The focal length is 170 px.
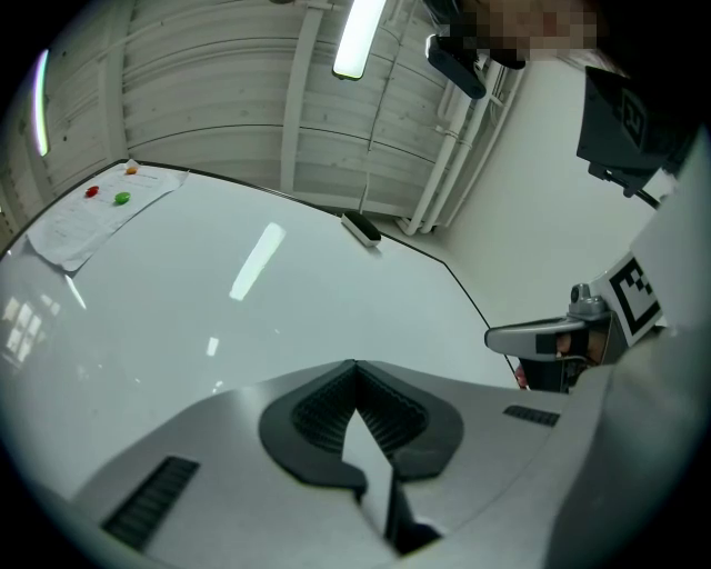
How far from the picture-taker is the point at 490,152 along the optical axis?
1.10 metres

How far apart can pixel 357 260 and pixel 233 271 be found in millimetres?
217

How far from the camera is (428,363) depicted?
0.23m

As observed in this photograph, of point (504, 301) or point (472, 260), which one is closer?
point (504, 301)

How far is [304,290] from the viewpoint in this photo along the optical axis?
211 mm

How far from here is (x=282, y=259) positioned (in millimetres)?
228

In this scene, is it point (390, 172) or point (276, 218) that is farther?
point (390, 172)

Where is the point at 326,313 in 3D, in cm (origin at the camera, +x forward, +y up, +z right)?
(20.3, -3.8, -3.7)

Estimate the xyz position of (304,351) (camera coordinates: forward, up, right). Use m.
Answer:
(0.158, -0.069, -0.051)

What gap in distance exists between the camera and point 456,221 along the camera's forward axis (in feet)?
5.14

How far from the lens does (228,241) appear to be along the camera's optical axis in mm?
195

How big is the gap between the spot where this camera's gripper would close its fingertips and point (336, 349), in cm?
7.6

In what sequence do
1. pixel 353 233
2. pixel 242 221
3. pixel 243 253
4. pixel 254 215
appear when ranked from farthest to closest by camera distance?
1. pixel 353 233
2. pixel 254 215
3. pixel 242 221
4. pixel 243 253

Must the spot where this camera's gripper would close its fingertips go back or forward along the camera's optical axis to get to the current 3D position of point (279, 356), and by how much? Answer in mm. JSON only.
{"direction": "forward", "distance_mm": 32}

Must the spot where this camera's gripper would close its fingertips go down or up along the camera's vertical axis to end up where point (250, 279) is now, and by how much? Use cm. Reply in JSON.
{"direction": "up", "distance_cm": 5.7}

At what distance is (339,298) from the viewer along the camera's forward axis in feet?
0.77

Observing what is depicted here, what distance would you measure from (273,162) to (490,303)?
2218 mm

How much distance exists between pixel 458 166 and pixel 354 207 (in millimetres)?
1005

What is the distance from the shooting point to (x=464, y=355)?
0.30m

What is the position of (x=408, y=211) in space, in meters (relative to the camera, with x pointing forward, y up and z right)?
(1.612, 0.737, 0.542)

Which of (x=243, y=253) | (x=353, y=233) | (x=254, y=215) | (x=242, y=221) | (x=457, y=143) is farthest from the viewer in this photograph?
(x=457, y=143)

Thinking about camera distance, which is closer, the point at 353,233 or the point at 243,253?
the point at 243,253

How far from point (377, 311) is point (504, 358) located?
0.53 metres

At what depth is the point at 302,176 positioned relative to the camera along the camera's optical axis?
1.30 metres

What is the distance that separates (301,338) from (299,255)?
13.8cm

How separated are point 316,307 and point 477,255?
168.4cm

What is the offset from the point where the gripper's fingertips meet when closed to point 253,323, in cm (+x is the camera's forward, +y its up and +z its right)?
(3.8, 1.3, -10.8)
